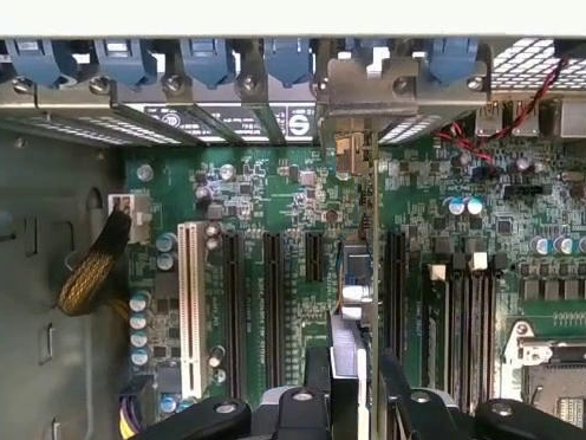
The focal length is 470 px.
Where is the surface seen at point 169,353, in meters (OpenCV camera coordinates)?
(-0.063, 0.068, 0.241)

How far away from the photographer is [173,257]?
234 millimetres

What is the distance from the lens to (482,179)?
0.733 ft

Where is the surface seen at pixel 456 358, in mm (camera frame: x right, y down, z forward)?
(84, 72, 235)

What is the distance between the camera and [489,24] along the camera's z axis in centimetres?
8.2

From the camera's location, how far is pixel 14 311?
6.42 inches

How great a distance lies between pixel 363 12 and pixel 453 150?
164mm

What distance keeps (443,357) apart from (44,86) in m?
0.21

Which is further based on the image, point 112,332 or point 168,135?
point 112,332

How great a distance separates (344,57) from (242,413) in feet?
0.30

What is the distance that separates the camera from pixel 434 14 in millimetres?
82

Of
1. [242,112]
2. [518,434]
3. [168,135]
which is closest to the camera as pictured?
[518,434]

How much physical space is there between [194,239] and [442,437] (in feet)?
0.53

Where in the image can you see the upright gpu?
[372, 285]

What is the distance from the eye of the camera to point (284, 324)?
0.24m

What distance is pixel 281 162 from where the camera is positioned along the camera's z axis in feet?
0.77

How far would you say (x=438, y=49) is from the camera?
0.11 m

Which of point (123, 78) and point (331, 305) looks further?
point (331, 305)
